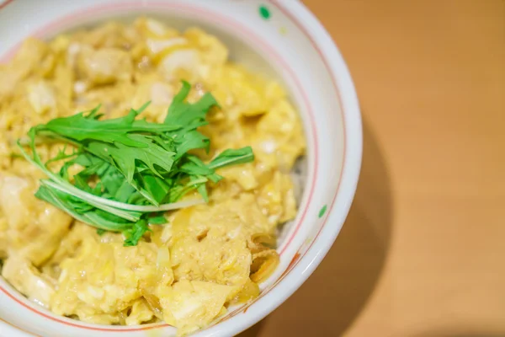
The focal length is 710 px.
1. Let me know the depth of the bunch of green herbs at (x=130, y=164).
About 24 cm
